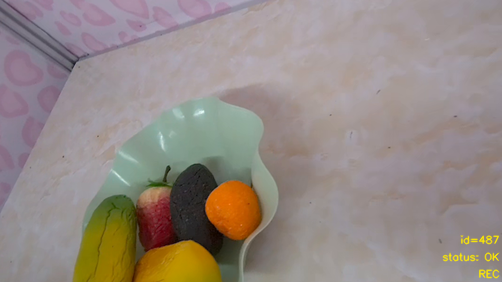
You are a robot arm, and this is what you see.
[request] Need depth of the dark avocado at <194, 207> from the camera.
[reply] Estimated at 29.3 cm.
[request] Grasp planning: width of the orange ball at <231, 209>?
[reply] About 4.7 cm, judging by the image.
